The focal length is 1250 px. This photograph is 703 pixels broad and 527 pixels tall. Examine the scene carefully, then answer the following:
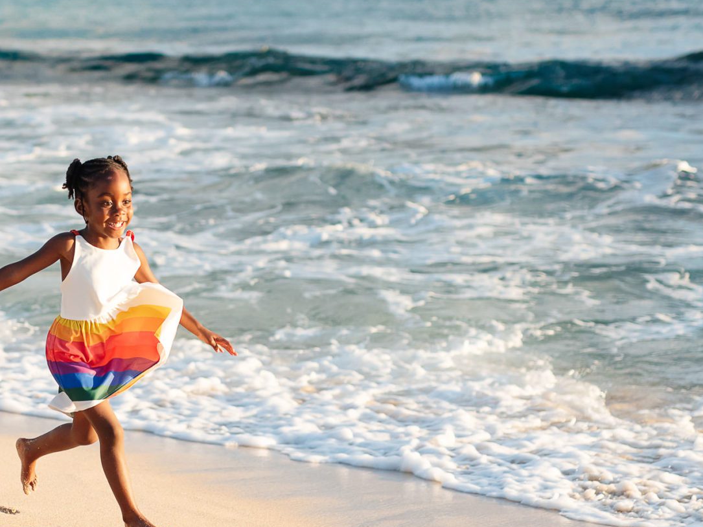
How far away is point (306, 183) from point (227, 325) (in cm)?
430

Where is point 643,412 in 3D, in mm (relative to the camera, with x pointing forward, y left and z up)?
(5861, -1301, -680)

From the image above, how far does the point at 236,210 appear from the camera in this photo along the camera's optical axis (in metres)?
10.4

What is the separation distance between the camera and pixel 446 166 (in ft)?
41.4

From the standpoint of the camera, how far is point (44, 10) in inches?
1488

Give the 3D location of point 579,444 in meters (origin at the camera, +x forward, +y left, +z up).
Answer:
(5.39, -0.94, -0.76)

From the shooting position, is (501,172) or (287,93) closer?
(501,172)

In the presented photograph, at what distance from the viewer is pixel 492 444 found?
534 centimetres

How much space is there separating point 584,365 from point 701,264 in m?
2.55

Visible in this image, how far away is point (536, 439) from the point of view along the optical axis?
17.7ft

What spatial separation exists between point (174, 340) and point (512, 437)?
2.07 m

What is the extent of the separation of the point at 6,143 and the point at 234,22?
19206 mm

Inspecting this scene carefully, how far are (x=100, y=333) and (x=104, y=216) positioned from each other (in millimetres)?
364

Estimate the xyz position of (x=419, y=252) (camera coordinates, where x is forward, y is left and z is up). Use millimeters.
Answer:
(8943, -463, 70)

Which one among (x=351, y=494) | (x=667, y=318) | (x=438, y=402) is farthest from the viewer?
(x=667, y=318)

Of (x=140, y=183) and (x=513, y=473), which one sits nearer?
(x=513, y=473)

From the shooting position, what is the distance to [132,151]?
1373 cm

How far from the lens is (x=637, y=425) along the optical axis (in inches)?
224

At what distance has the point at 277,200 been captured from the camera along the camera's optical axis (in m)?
10.7

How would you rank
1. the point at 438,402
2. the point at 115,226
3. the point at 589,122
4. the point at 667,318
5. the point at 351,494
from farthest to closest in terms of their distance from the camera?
1. the point at 589,122
2. the point at 667,318
3. the point at 438,402
4. the point at 351,494
5. the point at 115,226

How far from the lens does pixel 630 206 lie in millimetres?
10749

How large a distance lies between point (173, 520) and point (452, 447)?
4.80 feet
